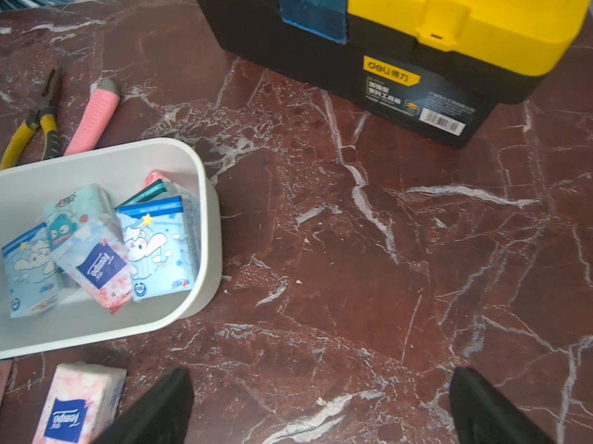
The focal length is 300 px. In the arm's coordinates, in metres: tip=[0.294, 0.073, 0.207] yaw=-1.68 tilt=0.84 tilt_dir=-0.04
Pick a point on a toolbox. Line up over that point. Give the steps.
Toolbox: pixel (434, 35)
Where the gripper would land: (335, 355)
Error right in the image ≈ 0.073 m
Error up in the image ≈ 0.197 m
Image right, in the arm's axes = (cos(yaw), sin(yaw)) = (cos(-1.68), sin(-1.68)) = (-0.109, -0.994)
Image up, in the arm's axes = (-sin(yaw), cos(yaw)) = (0.994, -0.109)
Move = error right · image right + error up · image up = 0.073 · (-0.109, -0.994) + 0.197 · (0.994, -0.109) = (0.188, -0.094) m
New position = tip + move = (0.294, 0.073) + (0.188, -0.094) = (0.482, -0.021) m
Length of the move = √(0.188² + (-0.094)²) = 0.210 m
Lined up before the move (within 0.02 m)? 0.210 ≥ 0.02, so no
